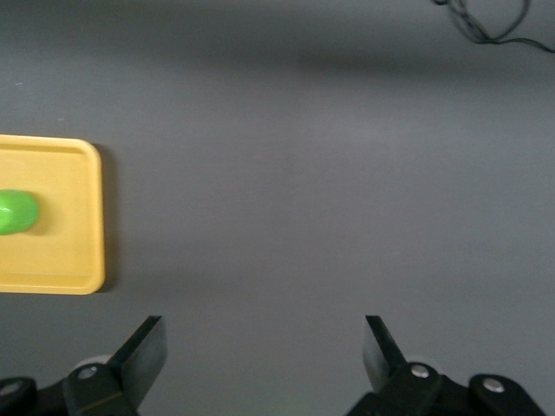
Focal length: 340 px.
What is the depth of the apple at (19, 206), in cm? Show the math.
Physical size ~ 6.7 cm
Opposite edges: (19, 191), (19, 231)
Apparent size = 231 - 191 = 40 px
Depth = focal length * physical size / apparent size = 340 * 6.7 / 40 = 57.0 cm
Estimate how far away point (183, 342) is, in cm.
62.8
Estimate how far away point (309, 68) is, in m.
0.560
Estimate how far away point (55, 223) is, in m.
0.578
